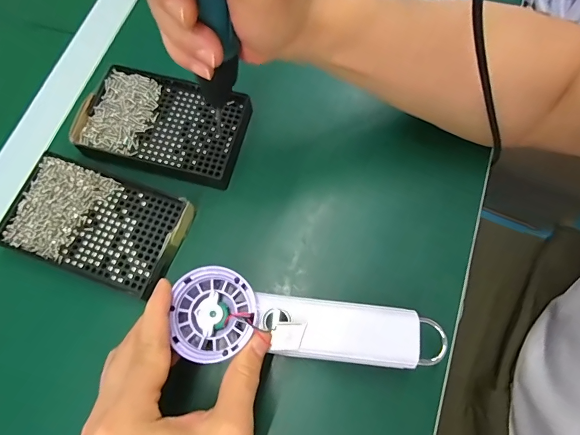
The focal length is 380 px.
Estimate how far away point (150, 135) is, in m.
0.34
